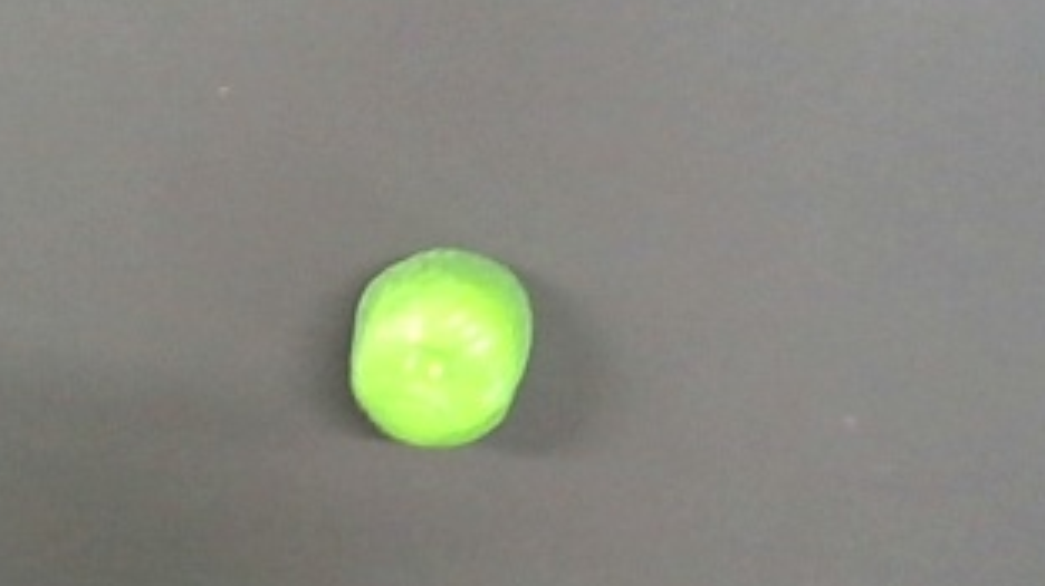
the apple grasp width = 6.9 centimetres
